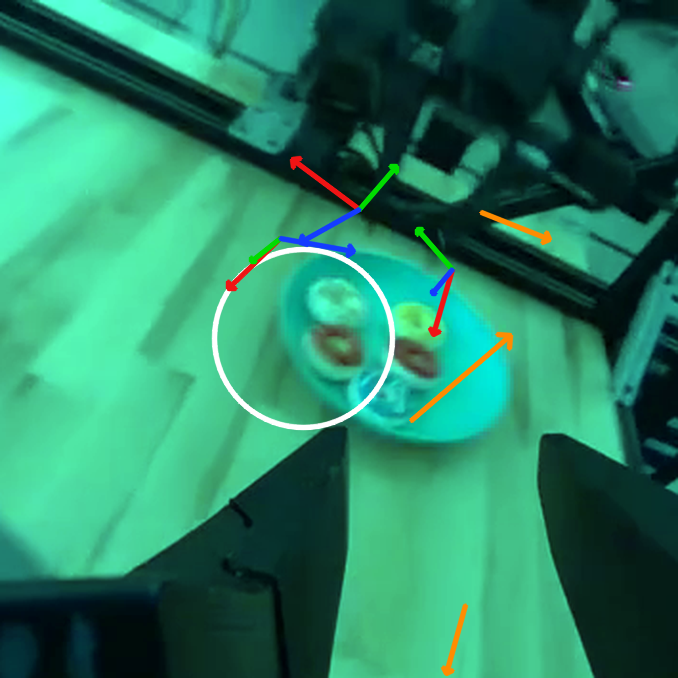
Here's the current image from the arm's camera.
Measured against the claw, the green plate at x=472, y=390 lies right.
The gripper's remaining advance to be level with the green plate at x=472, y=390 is 38 cm.
